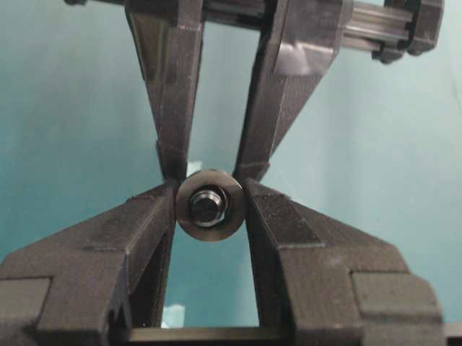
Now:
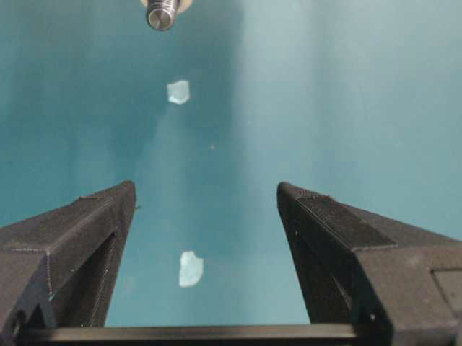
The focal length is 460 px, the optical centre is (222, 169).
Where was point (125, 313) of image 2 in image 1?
out of view
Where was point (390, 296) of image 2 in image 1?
on the gripper
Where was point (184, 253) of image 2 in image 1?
out of view
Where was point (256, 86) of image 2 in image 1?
[241, 320]
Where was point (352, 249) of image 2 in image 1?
on the gripper
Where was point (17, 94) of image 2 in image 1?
out of view
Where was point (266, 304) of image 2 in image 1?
out of view
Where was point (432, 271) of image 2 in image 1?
on the gripper
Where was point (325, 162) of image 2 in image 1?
out of view
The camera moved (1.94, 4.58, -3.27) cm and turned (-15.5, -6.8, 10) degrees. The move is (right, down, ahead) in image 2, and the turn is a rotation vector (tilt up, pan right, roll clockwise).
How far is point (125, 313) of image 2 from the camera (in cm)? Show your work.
Same point in image 1: out of view, so can't triangulate
Depth by eye ~ 20.0 cm
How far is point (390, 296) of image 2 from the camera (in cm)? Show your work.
Same point in image 1: it moves with the camera, so can't triangulate
Depth by eye ~ 6.8 cm
